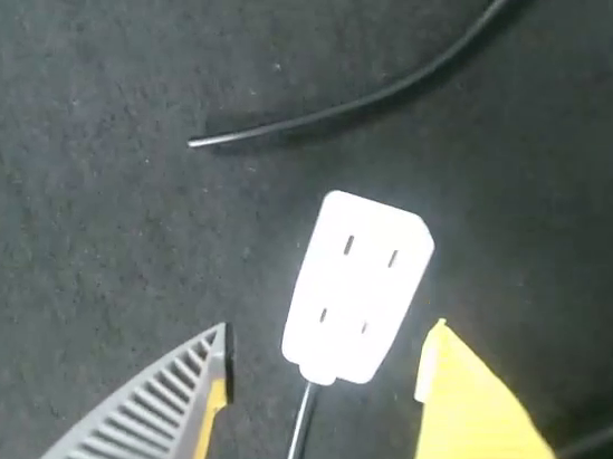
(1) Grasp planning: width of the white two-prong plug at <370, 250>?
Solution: Something like 0.035 metres.
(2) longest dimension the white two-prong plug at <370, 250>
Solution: I make the white two-prong plug at <370, 250> about 0.060 metres.
